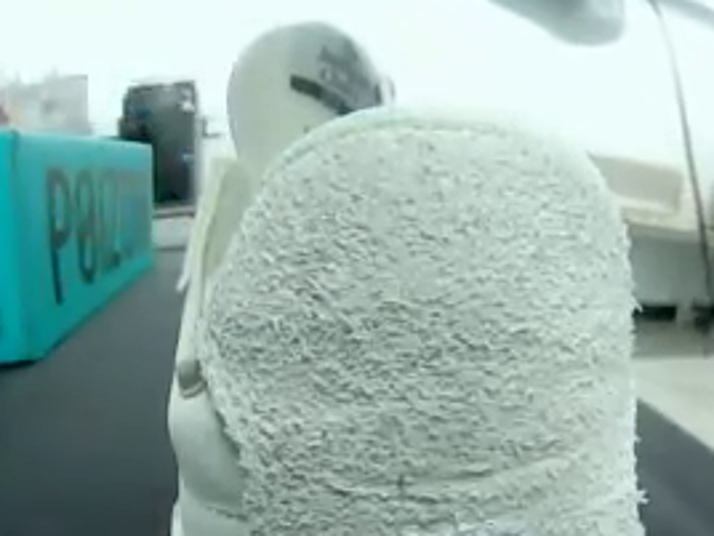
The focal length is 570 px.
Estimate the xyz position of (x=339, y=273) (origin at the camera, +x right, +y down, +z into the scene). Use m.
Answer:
(-0.002, 0.001, 0.065)

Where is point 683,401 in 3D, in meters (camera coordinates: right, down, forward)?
(1.501, 0.545, 2.230)

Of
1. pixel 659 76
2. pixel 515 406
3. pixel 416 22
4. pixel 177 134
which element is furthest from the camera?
pixel 659 76

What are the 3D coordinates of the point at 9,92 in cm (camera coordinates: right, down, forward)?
(-194.1, -112.6, 265.9)

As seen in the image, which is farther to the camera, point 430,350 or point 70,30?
point 70,30

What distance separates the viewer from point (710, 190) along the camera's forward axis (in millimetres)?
3589

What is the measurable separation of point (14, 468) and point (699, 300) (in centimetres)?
434.4

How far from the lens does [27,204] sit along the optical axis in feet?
1.108

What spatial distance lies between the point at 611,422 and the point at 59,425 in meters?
0.265

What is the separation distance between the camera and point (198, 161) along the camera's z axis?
2.737m

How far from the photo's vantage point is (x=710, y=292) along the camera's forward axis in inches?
137.46

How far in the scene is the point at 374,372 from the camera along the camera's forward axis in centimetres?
6.3

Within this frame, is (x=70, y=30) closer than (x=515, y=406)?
No

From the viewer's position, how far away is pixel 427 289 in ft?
0.209

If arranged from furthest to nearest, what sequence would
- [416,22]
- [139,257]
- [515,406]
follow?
[416,22]
[139,257]
[515,406]

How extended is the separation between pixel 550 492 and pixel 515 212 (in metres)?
0.034

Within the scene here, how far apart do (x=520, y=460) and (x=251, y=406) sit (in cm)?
3.3

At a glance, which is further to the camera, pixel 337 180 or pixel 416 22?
pixel 416 22

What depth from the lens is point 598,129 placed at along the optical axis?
3.380 metres

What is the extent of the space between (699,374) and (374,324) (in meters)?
3.157

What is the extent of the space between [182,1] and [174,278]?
2774 mm

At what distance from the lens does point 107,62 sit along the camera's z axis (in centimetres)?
275.6

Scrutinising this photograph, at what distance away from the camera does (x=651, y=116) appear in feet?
11.298
